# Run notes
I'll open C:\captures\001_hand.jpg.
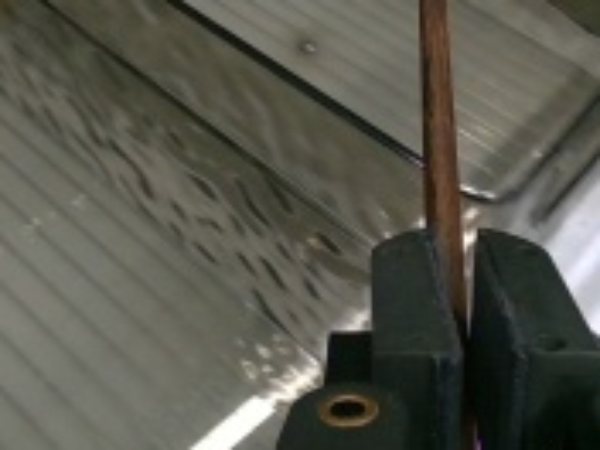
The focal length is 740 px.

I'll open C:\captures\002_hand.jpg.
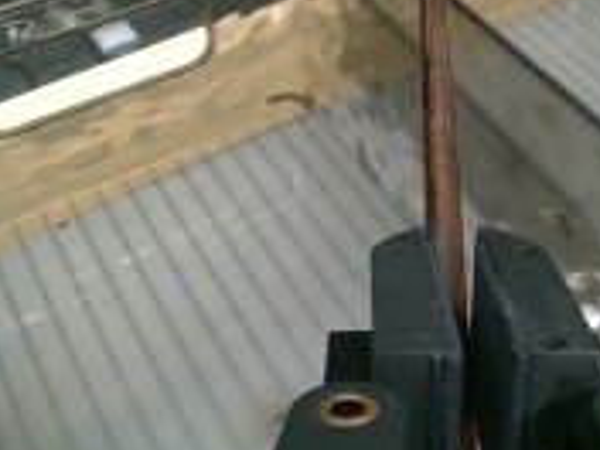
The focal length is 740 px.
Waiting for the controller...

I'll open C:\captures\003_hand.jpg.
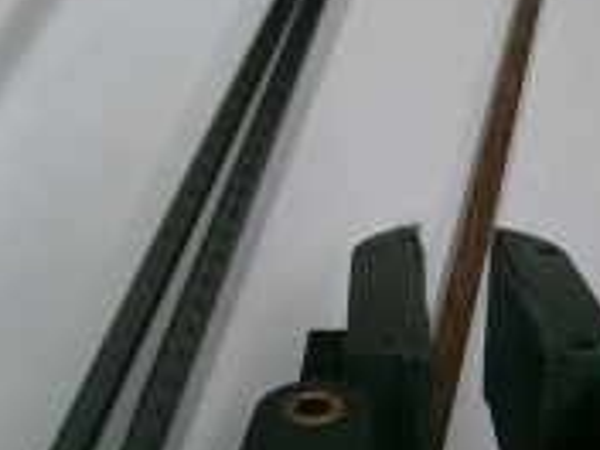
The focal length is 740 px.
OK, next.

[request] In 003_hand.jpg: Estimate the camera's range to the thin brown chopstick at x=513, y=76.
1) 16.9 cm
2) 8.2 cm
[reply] 1) 16.9 cm
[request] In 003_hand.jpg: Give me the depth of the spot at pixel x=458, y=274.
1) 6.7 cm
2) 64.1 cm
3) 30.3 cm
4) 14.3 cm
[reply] 4) 14.3 cm
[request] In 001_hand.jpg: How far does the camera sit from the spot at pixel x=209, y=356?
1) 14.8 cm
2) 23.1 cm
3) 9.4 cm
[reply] 2) 23.1 cm
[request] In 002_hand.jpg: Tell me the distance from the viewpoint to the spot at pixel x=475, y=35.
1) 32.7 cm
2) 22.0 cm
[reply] 2) 22.0 cm
